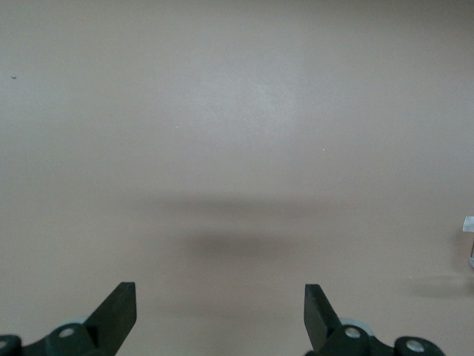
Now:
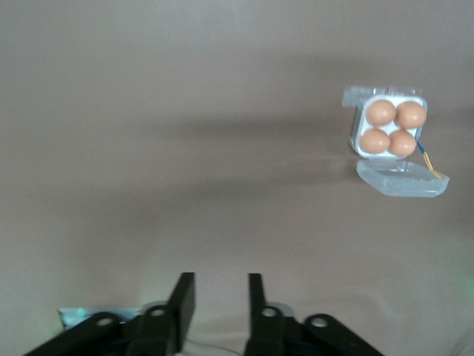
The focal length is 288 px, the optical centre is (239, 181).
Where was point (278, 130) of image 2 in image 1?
[407, 249]
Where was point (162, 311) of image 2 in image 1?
on the gripper
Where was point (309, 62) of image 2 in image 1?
[435, 197]
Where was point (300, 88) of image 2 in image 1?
[427, 216]
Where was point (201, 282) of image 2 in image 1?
out of view
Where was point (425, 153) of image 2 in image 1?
out of view
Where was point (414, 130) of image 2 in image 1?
out of view
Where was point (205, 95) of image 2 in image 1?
[350, 217]
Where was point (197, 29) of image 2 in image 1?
[350, 170]
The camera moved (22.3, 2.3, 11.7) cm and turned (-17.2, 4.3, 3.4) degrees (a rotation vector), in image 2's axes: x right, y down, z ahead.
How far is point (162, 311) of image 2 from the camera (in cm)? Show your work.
Match in image 1: it moves with the camera, so can't triangulate
Estimated depth ≈ 11.6 cm
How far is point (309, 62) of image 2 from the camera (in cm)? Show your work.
Match in image 1: (435, 197)
Lens distortion: small
With the camera's turn undone = (435, 197) rotated by (17.2, -4.3, -3.4) degrees = (409, 99)
Parallax in x = 409 − 309 = 100 px
Pixels from centre = 409 − 239 = 170 px
Depth = (focal length × move right − pixels from centre × move ahead) / parallax = (288 × 22.3 − 170 × 11.7) / 100 = (6422.4 − 1989) / 100 = 4433.4 / 100 = 44.3 cm
